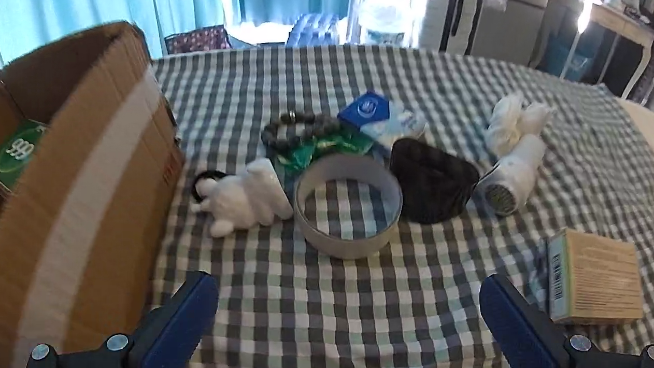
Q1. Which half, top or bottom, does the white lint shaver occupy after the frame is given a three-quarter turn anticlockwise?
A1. Bottom

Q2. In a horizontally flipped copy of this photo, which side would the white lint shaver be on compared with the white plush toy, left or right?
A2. Left

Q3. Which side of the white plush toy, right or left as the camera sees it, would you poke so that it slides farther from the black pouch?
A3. Right

